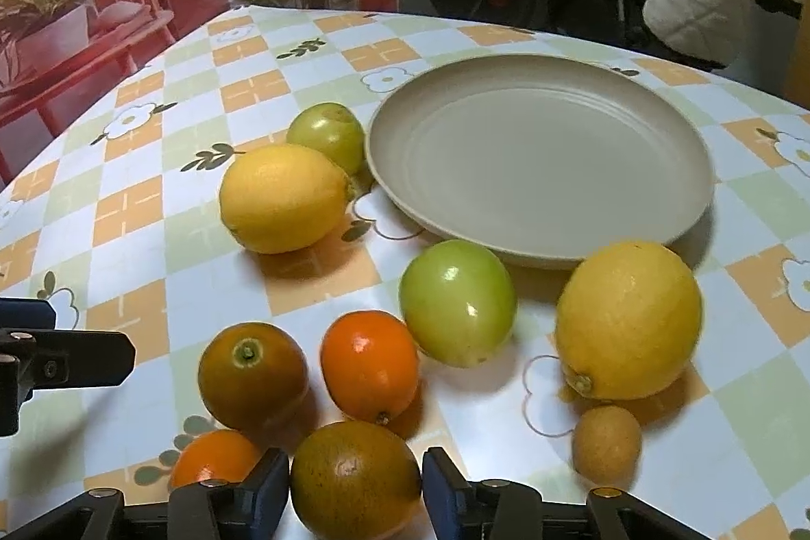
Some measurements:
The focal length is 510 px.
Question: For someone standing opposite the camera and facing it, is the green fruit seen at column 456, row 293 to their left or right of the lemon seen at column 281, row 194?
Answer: left

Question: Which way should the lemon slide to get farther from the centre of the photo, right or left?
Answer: left

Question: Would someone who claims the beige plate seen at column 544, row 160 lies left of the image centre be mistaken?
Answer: yes

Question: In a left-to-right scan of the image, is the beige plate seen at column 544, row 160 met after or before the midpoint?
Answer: after

